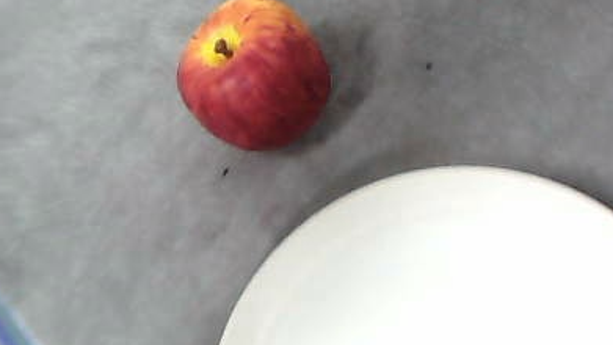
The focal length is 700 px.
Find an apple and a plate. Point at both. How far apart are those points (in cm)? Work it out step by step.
Apple: pixel (251, 71), depth ≈ 33.1 cm
Plate: pixel (485, 341), depth ≈ 29.8 cm
Gap in the image plane ≈ 15.6 cm
Depth gap = 33.1 − 29.8 = 3.3 cm
Distance = √(gap in the image plane² + depth gap²) = √(15.6² + 3.3²) = 15.9 cm
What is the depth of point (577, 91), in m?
0.314
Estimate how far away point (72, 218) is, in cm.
45.2
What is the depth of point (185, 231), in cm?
40.1
